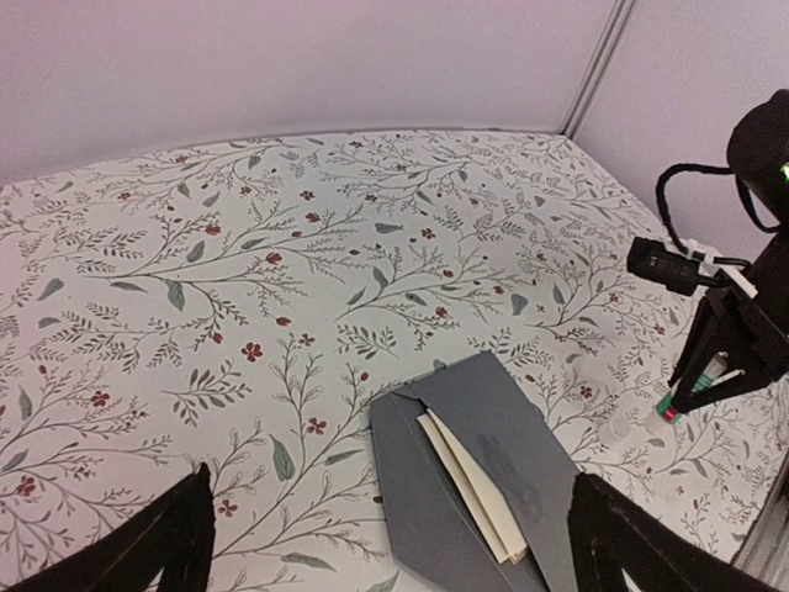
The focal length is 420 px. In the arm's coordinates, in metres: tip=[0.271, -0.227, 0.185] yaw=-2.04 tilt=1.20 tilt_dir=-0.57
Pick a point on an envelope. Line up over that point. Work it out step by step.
Envelope: at (437, 539)
Where the gripper would land: (324, 563)
Error right in the picture ≈ 0.072 m
Error up in the picture ≈ 0.019 m
Picture right, in the arm's axes = (cos(yaw), sin(yaw)) = (cos(-2.04), sin(-2.04)) = (-0.452, -0.892)
Picture up, in the arm's axes = (-sin(yaw), cos(yaw)) = (0.892, -0.452)
Move = error right × picture right + error up × picture up = 0.072 × (-0.452, -0.892) + 0.019 × (0.892, -0.452) = (-0.016, -0.073) m
Target = tip + move = (0.271, -0.227) + (-0.016, -0.073) = (0.255, -0.300) m
Length of the move = √((-0.016)² + (-0.073)²) = 0.075 m
Lined up to begin with (within 0.02 m)? 0.075 ≥ 0.02, so no
